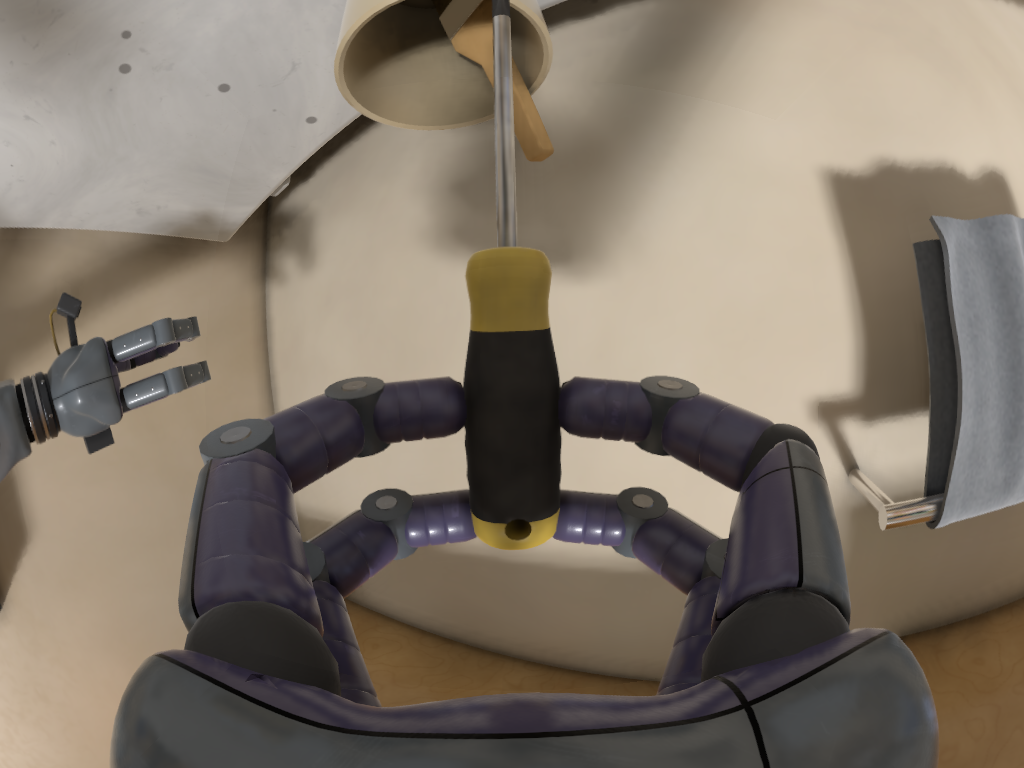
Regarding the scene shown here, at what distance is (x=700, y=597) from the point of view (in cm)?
8.8

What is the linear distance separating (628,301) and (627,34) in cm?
33.3

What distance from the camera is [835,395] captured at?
261 millimetres

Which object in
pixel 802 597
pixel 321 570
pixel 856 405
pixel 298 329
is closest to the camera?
pixel 802 597

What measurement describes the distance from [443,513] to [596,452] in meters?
0.274

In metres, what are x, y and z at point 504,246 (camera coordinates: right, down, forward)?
(-0.002, -0.041, 0.112)

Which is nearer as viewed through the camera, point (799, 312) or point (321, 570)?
point (321, 570)

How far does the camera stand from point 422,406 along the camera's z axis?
0.112 meters

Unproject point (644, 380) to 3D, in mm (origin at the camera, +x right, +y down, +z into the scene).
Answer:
(41, -1, 117)

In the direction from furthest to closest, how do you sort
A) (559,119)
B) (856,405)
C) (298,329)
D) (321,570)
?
(298,329), (559,119), (856,405), (321,570)

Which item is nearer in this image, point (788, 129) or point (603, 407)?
point (603, 407)

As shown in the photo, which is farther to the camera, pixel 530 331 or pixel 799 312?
pixel 799 312

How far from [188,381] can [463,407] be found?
12.19 inches

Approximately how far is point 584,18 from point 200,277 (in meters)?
0.778

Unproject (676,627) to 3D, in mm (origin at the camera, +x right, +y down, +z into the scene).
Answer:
(179, 265, 342)

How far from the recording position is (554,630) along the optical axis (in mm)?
417

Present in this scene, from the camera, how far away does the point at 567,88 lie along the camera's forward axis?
1.173 ft

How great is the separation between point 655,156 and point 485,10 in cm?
22.5

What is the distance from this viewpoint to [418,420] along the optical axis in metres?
0.112

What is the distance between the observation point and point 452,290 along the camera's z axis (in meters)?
0.453

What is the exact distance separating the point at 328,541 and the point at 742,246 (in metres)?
0.368

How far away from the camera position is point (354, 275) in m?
0.544

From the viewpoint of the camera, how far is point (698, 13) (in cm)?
26.6
